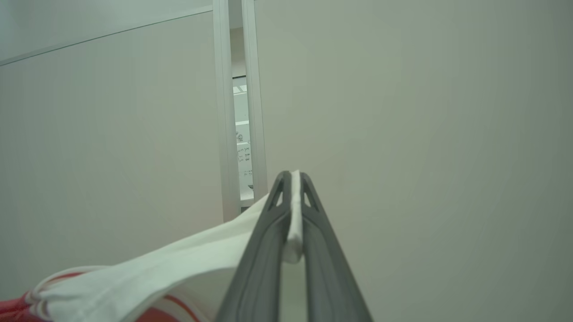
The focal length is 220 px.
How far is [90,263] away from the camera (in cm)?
49.8

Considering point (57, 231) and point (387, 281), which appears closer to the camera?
point (387, 281)

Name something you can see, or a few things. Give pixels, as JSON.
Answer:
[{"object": "garment", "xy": [179, 264]}]

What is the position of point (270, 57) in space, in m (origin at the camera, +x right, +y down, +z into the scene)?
(-0.038, -0.245, 0.521)

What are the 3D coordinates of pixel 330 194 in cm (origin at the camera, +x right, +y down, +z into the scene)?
(9.1, 7.1, 46.0)

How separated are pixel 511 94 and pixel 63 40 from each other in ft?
3.768

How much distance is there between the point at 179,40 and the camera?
0.565 meters

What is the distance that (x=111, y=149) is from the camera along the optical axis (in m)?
0.537

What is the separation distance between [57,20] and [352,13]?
831 mm

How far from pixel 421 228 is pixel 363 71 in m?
0.350

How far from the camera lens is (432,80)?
0.466 meters

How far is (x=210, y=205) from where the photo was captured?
0.489 meters

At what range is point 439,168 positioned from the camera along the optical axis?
17.31 inches

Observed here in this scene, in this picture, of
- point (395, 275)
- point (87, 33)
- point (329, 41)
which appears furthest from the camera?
point (87, 33)

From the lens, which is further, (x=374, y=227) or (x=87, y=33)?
(x=87, y=33)

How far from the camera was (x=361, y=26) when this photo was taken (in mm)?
505

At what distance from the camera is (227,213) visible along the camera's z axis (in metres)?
0.484

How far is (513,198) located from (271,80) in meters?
0.553
